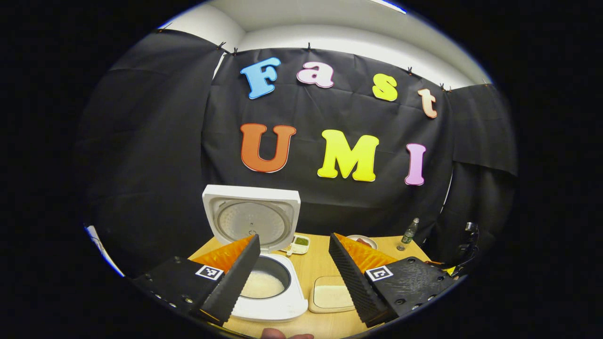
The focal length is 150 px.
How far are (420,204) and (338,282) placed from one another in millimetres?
746

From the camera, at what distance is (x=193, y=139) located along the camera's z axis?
2.106 feet

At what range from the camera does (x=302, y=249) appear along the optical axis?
1.871ft

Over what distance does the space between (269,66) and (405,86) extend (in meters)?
0.93

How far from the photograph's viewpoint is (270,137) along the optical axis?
784 mm

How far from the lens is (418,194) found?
727 mm

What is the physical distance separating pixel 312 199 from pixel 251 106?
69.5cm

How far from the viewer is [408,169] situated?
0.76 metres

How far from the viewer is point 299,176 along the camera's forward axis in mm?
826

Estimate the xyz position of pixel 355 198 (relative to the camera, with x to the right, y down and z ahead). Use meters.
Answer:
(0.317, 0.165, 0.820)

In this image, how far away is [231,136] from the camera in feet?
2.51

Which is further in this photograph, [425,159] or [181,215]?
[425,159]

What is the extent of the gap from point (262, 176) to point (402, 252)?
2.954ft

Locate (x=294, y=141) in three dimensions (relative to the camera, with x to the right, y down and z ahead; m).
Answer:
(-0.035, -0.198, 0.793)

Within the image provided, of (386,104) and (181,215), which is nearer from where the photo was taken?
(181,215)

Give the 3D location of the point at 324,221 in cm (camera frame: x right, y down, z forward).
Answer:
(14.0, 31.6, 82.7)

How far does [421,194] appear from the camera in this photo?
2.342 ft

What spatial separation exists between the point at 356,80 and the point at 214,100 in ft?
2.84

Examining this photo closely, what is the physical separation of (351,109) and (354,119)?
2.74 inches

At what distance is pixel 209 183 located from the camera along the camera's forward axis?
2.594 ft
